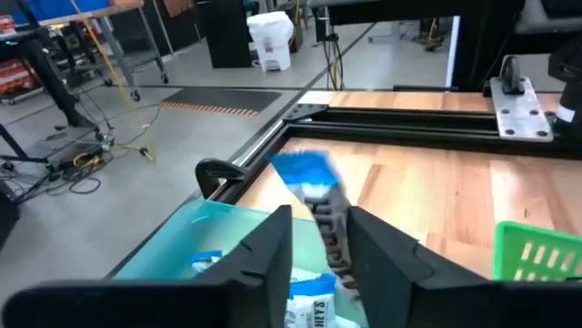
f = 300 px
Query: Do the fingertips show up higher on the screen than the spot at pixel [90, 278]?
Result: yes
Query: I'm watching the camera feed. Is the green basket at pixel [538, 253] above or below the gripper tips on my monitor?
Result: below
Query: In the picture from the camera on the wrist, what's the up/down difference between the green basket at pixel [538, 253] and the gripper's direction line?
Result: 68 millimetres down
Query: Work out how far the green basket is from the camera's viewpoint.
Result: 199 millimetres
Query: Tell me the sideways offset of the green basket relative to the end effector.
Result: 157 millimetres to the right
